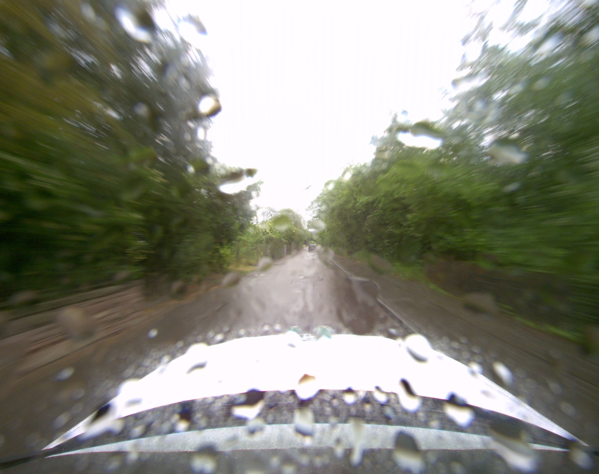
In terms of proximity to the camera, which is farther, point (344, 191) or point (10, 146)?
point (344, 191)

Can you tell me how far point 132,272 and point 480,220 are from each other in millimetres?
7488

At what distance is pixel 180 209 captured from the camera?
7.38 metres

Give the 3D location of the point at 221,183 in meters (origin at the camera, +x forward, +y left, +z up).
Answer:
(10.69, 3.37, 2.30)

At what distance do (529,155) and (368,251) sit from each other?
36.2 feet

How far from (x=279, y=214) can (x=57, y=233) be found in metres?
48.5

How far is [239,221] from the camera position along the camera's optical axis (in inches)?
480

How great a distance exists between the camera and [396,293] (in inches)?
243

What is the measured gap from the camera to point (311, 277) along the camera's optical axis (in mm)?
10827

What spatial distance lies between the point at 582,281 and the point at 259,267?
46.5 ft

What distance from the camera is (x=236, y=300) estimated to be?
6.59 metres

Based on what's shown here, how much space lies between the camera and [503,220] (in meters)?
5.14

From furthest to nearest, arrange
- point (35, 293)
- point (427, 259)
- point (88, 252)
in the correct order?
point (427, 259)
point (88, 252)
point (35, 293)

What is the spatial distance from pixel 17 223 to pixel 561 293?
23.5 ft

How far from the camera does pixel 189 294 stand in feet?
23.3

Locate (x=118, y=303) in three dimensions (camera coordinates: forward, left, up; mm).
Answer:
(4196, 3084, -1115)

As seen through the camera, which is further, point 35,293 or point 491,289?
point 491,289

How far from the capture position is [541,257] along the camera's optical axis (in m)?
3.75

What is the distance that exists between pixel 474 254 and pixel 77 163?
7.29 meters

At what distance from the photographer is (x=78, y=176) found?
131 inches

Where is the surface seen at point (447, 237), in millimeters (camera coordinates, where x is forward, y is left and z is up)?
(5518, -3457, -8)

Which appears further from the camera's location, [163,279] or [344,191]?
[344,191]

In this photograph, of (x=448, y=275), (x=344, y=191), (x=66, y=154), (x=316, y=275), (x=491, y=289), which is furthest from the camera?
(x=344, y=191)
